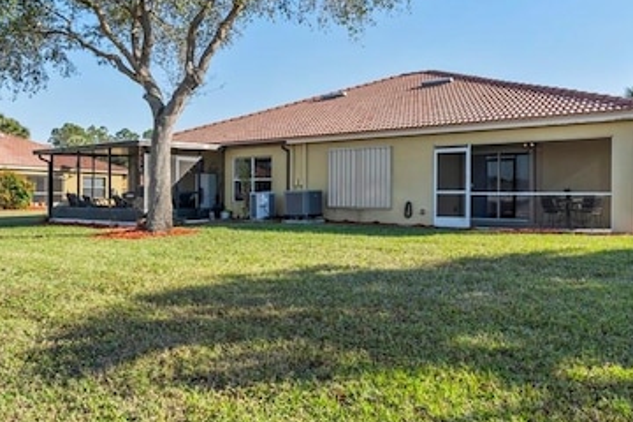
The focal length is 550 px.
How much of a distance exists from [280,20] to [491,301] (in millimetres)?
10997

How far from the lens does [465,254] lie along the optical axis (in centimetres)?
915

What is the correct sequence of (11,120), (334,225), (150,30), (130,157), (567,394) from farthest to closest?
(11,120), (130,157), (334,225), (150,30), (567,394)

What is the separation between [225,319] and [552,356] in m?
2.76

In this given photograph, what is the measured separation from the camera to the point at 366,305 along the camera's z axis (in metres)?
5.51

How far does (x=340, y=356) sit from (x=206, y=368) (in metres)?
0.95

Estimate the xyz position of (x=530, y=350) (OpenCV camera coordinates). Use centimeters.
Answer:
(156, 102, 402)

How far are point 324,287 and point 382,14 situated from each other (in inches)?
392

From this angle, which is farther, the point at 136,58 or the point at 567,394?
the point at 136,58

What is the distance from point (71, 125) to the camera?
231 feet

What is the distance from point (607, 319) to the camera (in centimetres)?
483

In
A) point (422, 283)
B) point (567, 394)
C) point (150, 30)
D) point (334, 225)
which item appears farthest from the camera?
point (334, 225)

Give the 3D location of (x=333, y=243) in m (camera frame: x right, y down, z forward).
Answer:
(0.33, 0.64, 10.85)

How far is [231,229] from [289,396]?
36.9ft

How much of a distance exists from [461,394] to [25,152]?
37783 mm

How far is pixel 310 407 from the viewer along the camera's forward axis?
322cm

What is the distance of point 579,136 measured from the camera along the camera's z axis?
13393mm

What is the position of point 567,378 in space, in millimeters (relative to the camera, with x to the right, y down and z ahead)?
(1587, 1063, 3484)

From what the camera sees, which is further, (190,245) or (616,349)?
(190,245)

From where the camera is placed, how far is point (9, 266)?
8.15 meters

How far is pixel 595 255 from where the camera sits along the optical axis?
28.8ft

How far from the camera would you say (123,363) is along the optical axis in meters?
3.99

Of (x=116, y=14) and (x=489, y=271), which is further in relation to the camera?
(x=116, y=14)
